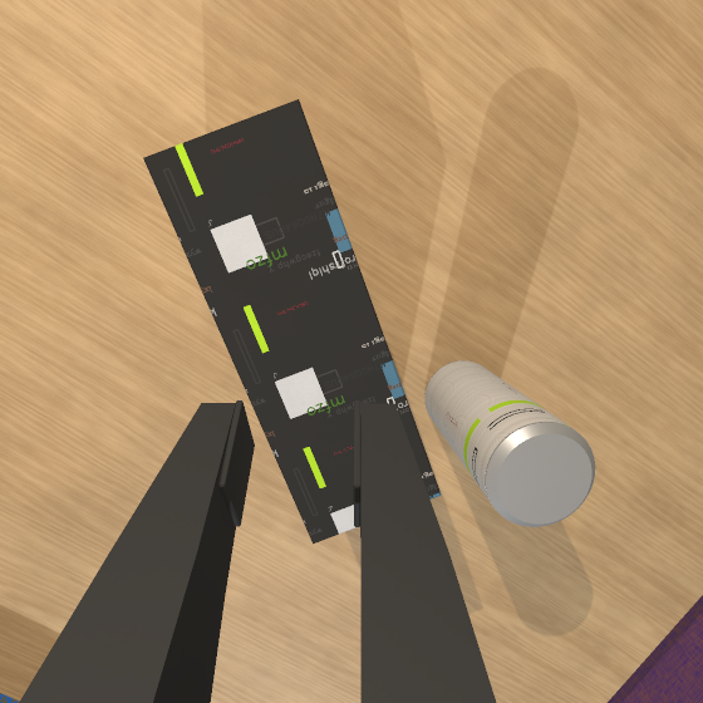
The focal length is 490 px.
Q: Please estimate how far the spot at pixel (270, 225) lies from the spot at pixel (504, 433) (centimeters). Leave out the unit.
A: 14.0
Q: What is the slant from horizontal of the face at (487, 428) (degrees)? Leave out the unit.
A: 90
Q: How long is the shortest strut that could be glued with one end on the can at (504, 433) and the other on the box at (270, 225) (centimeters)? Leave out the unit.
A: 2.0
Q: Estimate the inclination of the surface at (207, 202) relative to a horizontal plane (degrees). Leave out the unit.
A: 0
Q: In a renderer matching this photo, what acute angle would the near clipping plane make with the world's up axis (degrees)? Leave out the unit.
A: 77
